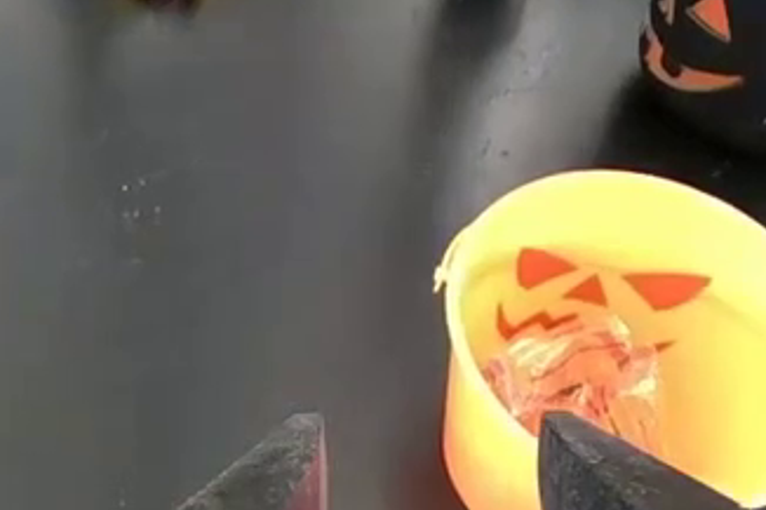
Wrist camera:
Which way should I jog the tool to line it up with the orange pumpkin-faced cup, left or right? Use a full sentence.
Compared with the jaws, the orange pumpkin-faced cup is off to the right.

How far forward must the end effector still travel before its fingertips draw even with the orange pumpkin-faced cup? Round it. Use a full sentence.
The axial distance from the jaws to the orange pumpkin-faced cup is 23 cm.

